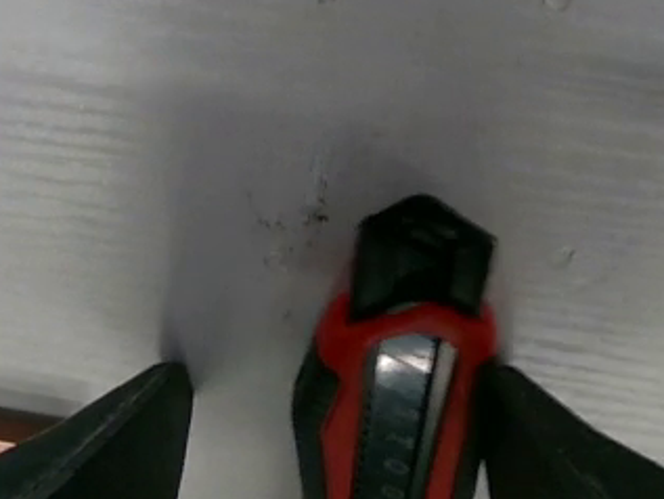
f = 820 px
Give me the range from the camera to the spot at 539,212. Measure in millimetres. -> That's 128 mm.
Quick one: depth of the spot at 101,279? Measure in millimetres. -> That's 137 mm.
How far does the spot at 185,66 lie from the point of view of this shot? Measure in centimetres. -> Roughly 11.6 cm from the viewpoint.
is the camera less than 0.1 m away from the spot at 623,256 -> no
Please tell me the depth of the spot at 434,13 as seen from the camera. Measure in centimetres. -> Roughly 11.0 cm.
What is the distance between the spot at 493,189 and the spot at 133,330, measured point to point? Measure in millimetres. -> Looks like 66 mm.
